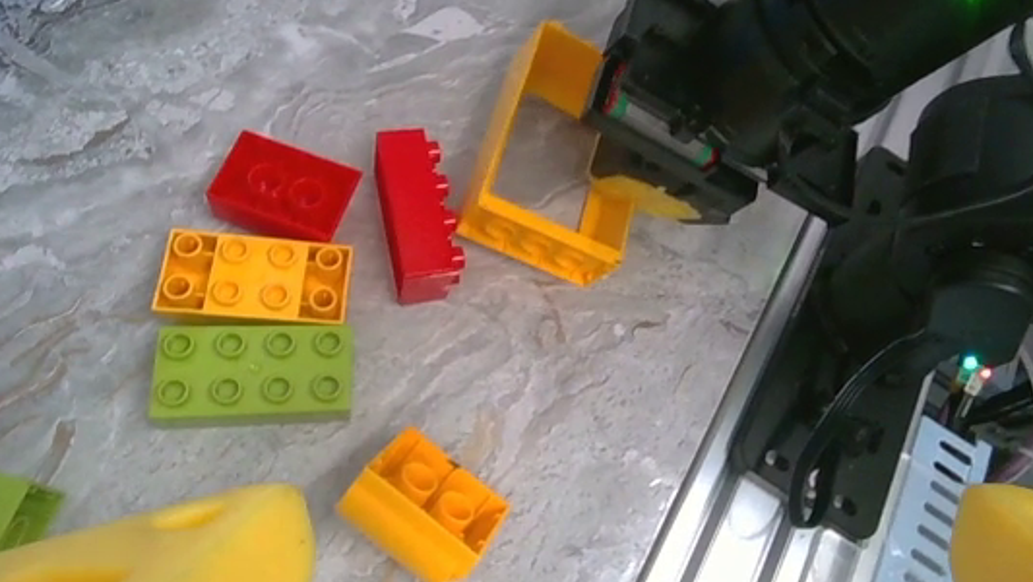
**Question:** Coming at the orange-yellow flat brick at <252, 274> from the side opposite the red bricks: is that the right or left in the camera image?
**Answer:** Left.

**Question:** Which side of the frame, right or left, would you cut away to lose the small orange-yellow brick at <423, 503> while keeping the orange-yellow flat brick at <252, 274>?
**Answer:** Right.

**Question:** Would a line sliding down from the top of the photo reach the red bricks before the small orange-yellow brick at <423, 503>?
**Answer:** Yes.

